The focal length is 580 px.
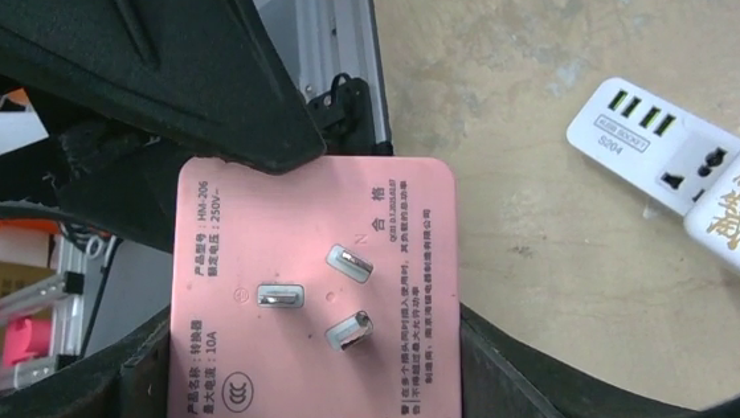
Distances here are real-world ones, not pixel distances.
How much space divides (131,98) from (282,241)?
0.040 meters

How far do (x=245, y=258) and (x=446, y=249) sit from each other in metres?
0.041

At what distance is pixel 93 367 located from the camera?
0.252 feet

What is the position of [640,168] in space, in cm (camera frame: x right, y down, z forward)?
(15.2, -2.3, 33.6)

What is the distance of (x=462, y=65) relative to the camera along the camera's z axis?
460 millimetres

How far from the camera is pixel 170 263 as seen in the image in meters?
0.631

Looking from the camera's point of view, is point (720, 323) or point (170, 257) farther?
point (170, 257)

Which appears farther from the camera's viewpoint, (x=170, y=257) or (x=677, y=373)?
(x=170, y=257)

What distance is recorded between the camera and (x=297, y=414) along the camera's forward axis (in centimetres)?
11.1

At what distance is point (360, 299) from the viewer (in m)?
0.116

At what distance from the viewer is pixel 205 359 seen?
0.102 meters

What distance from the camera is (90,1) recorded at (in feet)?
0.338

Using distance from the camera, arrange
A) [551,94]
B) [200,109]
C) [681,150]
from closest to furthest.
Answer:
[200,109] → [681,150] → [551,94]

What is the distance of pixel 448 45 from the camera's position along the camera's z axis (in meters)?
0.472

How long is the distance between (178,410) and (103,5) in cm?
7.5

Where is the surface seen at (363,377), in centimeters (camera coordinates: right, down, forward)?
(-0.2, 3.2, 11.2)

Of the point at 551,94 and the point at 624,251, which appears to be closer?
the point at 624,251

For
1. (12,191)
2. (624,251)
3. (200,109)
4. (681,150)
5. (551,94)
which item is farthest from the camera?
(551,94)

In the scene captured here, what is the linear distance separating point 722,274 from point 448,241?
27.7 cm

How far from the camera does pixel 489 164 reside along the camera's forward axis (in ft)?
1.406

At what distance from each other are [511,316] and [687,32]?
211mm

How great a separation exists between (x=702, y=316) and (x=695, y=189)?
7.1cm

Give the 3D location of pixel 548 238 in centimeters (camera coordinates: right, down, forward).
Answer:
(11.7, 1.9, 39.2)
